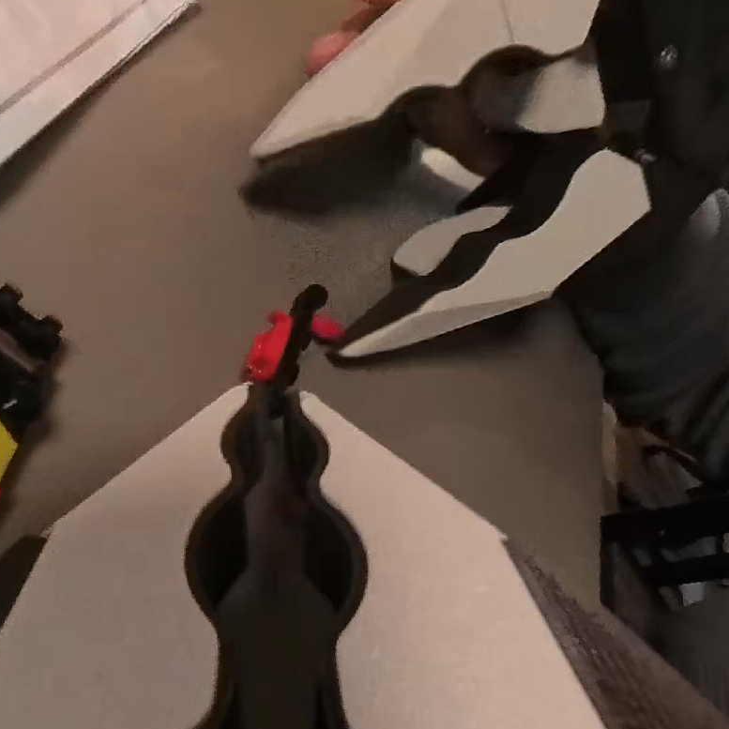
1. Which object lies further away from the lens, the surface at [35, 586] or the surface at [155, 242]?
surface at [155, 242]
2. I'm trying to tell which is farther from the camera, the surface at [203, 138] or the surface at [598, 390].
surface at [598, 390]
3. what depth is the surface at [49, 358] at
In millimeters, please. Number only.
126
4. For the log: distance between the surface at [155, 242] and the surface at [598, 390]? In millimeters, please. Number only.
299
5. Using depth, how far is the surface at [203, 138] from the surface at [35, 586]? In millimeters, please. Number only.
141
